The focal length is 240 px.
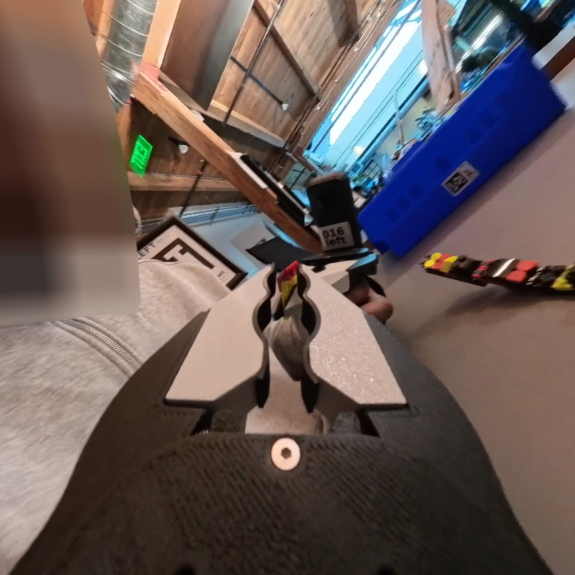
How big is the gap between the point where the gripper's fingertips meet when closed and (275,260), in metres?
1.103

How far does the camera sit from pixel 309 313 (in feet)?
0.335

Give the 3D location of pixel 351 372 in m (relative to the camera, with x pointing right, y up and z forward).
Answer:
(0.019, -0.025, 0.072)

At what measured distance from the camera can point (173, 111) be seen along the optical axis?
6.383 ft

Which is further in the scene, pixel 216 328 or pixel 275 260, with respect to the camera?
pixel 275 260

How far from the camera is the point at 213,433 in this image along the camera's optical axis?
0.177 ft

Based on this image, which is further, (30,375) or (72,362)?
(72,362)

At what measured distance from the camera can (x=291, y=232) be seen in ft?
6.540

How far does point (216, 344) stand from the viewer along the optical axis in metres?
0.080

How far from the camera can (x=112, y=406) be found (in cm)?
6.2

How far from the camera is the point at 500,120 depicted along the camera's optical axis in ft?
1.061

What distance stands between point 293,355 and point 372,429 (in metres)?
0.291

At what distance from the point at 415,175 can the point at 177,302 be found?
396mm

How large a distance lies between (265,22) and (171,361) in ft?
15.457

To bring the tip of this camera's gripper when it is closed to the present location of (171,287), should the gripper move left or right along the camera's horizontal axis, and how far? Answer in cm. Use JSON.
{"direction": "left", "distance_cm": 16.7}

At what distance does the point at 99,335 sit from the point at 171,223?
59.1 cm

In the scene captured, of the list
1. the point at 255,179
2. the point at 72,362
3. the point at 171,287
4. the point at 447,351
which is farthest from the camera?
the point at 255,179

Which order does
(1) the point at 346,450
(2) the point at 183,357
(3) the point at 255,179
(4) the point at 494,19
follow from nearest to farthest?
(1) the point at 346,450, (2) the point at 183,357, (3) the point at 255,179, (4) the point at 494,19

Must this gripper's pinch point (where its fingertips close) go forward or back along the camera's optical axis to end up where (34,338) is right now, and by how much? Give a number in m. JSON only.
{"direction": "forward", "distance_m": 0.061}

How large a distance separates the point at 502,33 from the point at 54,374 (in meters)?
5.810

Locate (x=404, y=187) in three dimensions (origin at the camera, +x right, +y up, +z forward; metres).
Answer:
(0.182, 0.156, 0.374)

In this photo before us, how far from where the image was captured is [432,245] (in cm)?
34.3

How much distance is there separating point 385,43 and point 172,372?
724.3 centimetres

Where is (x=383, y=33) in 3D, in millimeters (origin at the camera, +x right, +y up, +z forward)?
(1854, 4903, 4660)

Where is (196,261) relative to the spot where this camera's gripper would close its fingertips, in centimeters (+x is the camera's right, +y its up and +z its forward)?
(-26.9, 6.2, 56.3)

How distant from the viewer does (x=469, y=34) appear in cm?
381.5

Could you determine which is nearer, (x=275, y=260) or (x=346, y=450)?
(x=346, y=450)
